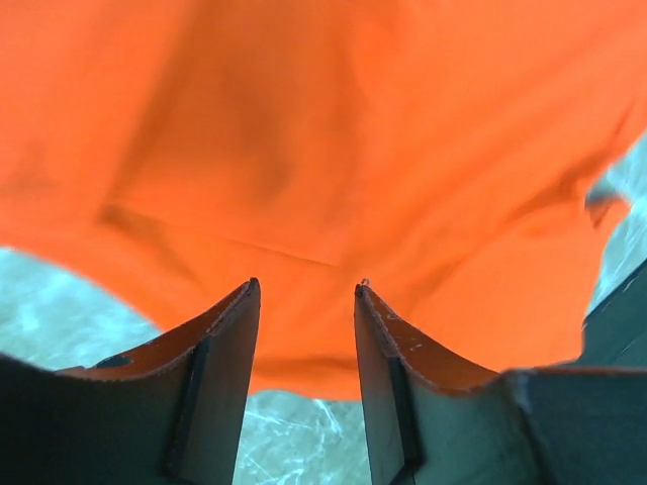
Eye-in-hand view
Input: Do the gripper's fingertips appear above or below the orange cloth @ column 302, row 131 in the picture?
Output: below
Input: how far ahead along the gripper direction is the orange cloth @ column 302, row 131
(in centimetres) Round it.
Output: 10 centimetres
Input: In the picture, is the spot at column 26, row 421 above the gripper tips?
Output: no
